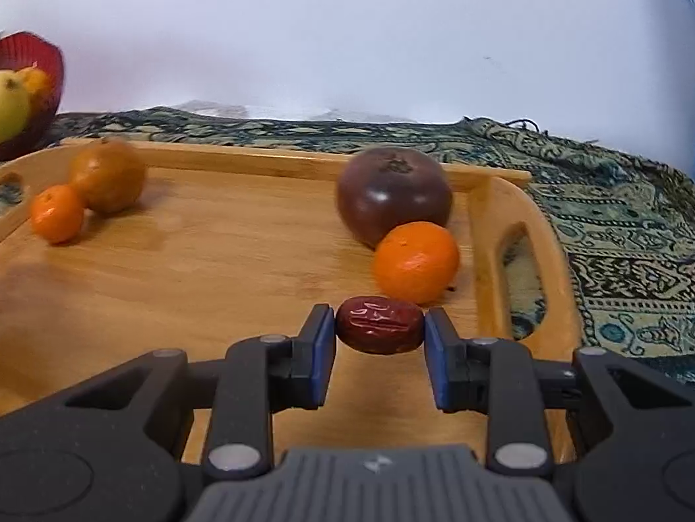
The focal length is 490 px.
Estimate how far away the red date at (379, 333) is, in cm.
13.5
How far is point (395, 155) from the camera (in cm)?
26.9
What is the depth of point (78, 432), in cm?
5.5
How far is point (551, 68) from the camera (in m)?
0.55
